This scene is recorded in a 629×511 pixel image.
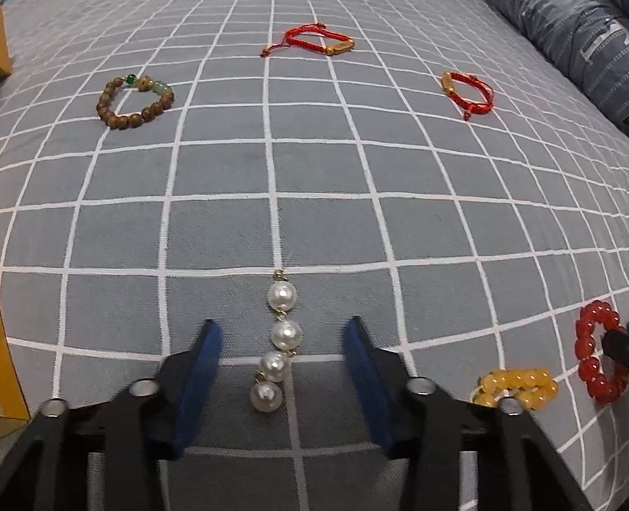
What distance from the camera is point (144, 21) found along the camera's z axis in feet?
0.85

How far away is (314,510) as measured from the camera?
8.6cm

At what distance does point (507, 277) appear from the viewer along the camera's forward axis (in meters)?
0.15

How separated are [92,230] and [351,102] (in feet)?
0.57

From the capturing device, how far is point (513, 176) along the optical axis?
7.45 inches

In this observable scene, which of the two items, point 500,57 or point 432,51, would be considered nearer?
point 432,51

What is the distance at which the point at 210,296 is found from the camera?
120 millimetres

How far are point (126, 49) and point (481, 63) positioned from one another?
1.339 ft

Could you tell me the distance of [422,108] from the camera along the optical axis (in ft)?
0.68

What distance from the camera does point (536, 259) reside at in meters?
0.16

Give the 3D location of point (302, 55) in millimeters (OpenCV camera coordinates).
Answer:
(-6, -166, 227)

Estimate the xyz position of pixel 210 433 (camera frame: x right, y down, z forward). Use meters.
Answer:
(-0.035, 0.064, 0.096)

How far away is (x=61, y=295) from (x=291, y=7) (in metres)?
0.40

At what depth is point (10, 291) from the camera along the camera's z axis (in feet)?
0.33

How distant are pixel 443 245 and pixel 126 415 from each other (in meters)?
0.15

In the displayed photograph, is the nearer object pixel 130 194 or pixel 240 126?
pixel 130 194

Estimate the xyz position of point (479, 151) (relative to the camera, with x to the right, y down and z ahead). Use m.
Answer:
(0.117, -0.072, 0.193)

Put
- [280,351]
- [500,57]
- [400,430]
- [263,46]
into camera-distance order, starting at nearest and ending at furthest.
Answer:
1. [400,430]
2. [280,351]
3. [263,46]
4. [500,57]

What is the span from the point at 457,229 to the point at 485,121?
0.13 meters

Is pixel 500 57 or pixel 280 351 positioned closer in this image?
pixel 280 351

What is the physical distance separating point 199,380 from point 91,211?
10.5cm

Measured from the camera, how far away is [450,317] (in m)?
0.13

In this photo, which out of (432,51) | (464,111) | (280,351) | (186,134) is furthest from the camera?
(432,51)
